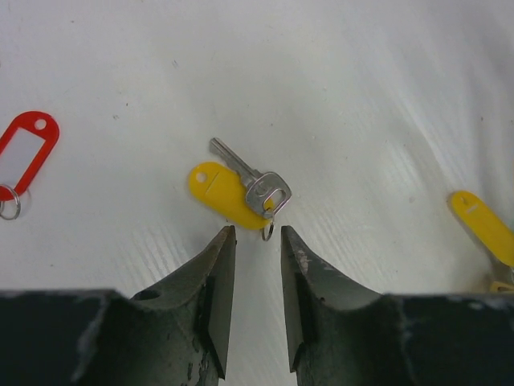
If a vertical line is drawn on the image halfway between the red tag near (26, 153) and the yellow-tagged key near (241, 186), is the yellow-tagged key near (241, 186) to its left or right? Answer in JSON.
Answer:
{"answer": "right"}
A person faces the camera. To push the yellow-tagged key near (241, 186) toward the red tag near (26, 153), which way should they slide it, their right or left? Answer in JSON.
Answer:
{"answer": "right"}
